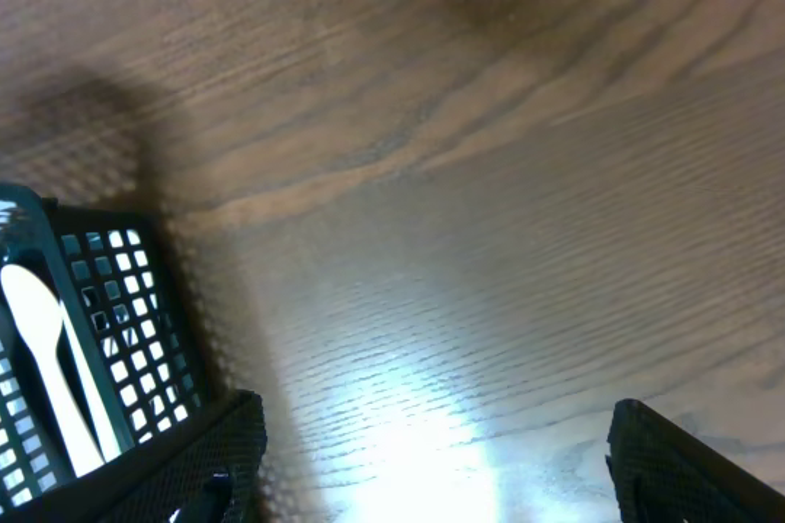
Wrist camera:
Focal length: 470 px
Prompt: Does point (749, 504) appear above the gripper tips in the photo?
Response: No.

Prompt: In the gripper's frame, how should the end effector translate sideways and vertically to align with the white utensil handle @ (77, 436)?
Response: It's 21.6 cm to the left and 14.4 cm down in the gripper's frame.

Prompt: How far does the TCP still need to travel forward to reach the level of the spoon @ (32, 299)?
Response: That'd be 16.3 cm.

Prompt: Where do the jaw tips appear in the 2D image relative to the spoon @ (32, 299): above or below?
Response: In the 2D image, the jaw tips are below the spoon @ (32, 299).

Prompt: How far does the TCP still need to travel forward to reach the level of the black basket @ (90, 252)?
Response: That'd be 12.5 cm.

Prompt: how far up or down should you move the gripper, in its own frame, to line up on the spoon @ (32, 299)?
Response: For the arm to point straight at the spoon @ (32, 299), its up/down shift in gripper coordinates is 6.3 cm down.

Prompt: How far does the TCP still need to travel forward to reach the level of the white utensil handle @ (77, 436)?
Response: That'd be 13.9 cm.

